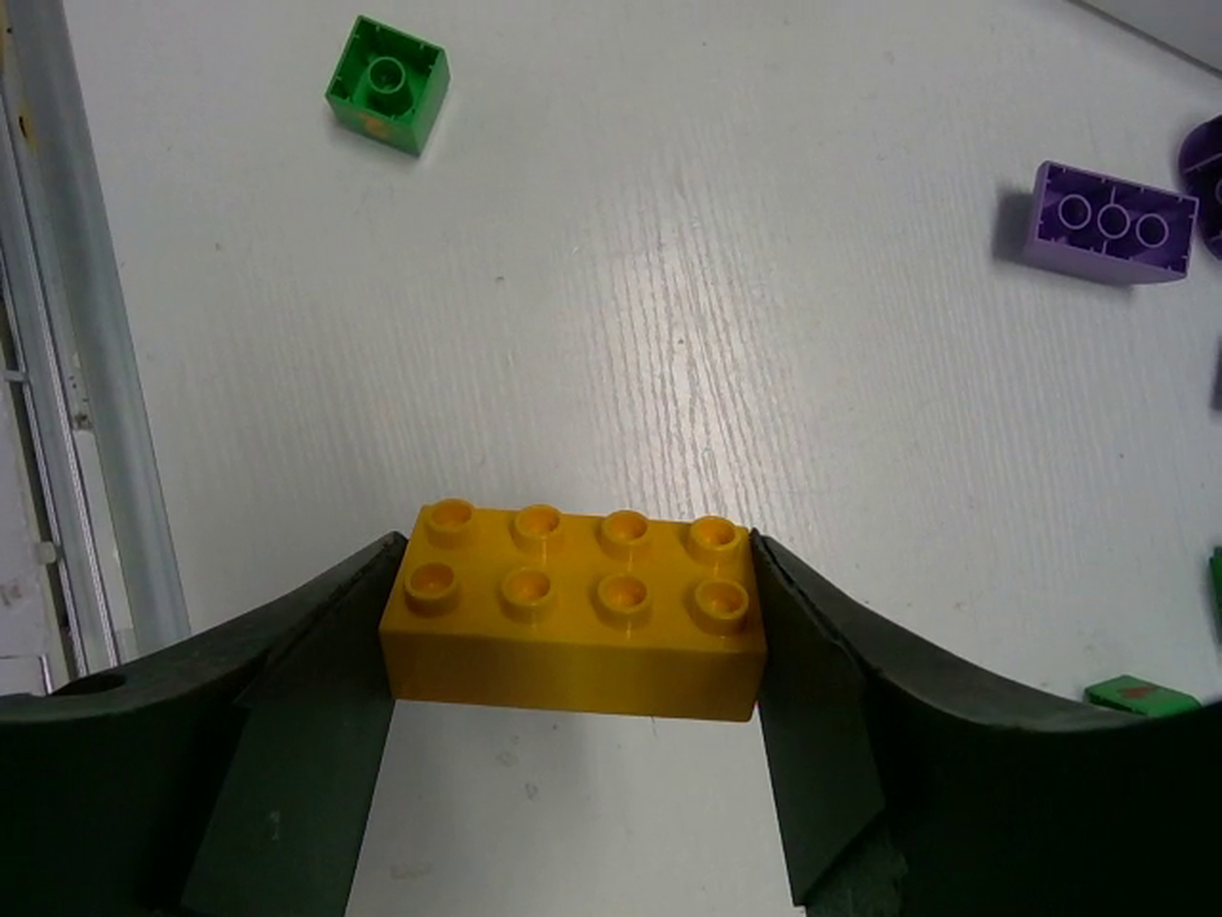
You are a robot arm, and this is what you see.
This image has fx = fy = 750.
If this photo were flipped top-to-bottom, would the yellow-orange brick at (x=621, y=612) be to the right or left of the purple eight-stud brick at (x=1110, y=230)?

Left.

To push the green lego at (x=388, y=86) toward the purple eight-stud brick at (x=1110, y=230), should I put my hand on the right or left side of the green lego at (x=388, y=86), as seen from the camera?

Left.

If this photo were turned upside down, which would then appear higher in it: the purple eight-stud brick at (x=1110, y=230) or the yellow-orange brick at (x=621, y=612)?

The yellow-orange brick.

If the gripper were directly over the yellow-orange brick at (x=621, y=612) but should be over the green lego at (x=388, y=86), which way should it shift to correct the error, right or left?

Left.

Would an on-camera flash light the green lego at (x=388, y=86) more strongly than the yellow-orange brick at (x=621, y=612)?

No.

